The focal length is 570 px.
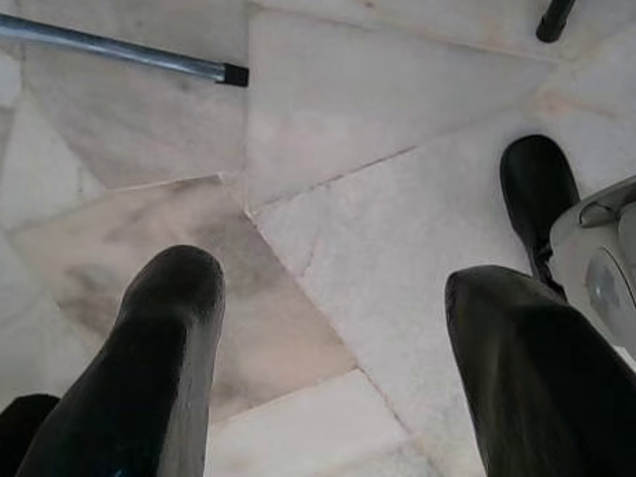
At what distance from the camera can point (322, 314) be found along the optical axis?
0.675 meters

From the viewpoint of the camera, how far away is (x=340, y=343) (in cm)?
67.6

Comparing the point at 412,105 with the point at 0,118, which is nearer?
the point at 412,105

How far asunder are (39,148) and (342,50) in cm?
41.9

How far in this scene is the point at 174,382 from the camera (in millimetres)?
61

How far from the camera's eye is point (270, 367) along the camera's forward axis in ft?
2.295

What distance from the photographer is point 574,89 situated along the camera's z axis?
592 millimetres

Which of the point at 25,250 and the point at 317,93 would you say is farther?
the point at 25,250

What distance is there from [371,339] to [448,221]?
0.166 meters

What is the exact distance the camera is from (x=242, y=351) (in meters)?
0.704

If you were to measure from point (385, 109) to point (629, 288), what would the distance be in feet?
1.320

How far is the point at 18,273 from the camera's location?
2.521 ft

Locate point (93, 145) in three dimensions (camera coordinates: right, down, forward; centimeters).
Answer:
(-29.0, -11.9, 70.8)

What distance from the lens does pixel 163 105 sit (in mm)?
680

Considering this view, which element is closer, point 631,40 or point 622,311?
point 622,311

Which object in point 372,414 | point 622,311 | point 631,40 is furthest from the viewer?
point 372,414

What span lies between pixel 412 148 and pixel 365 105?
0.072 metres

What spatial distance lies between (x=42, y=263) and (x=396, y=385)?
50.4cm

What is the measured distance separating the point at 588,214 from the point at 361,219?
359 millimetres

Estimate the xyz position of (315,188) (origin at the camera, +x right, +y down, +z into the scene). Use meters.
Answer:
(-0.004, -0.058, 0.657)

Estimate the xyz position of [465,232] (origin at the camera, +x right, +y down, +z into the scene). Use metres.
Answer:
(0.163, -0.006, 0.631)

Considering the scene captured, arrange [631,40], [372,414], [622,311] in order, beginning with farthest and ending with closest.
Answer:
1. [372,414]
2. [631,40]
3. [622,311]

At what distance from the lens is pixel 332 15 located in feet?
2.064
